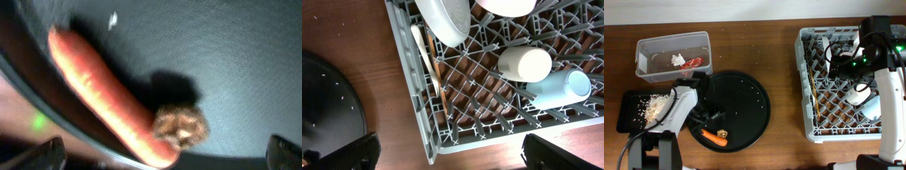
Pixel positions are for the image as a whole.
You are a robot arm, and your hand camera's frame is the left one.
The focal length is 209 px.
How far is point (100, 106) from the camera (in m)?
0.13
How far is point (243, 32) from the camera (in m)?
0.12
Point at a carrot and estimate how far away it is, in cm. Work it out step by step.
Location: (106, 101)
Opposite edges: (93, 112), (123, 85)
Span in the image = √((123 - 93)² + (112 - 85)²) = 40 px
Physical span ≈ 2.6 cm
Distance from the camera = focal length · physical span / span in the image = 209 · 2.6 / 40 = 13.6 cm
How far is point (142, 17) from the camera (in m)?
0.11
